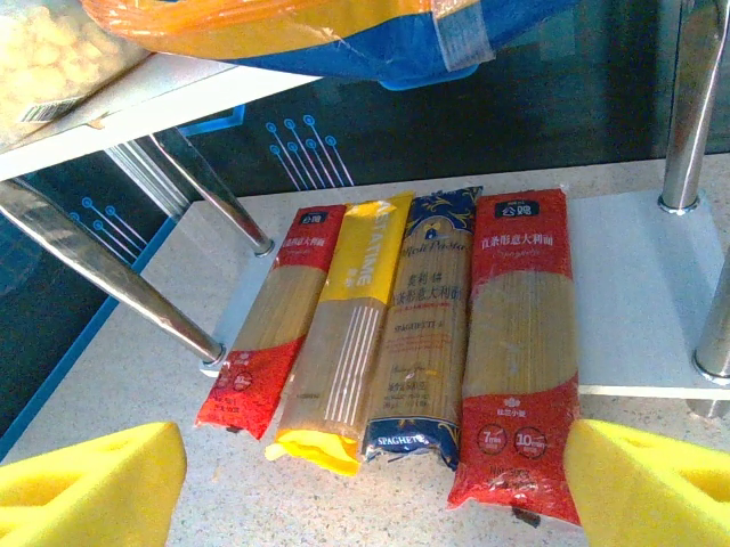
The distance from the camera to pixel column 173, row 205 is 92.0 centimeters.
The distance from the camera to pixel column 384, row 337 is 40.0 centimeters.
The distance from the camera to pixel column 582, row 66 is 46.4 centimeters.
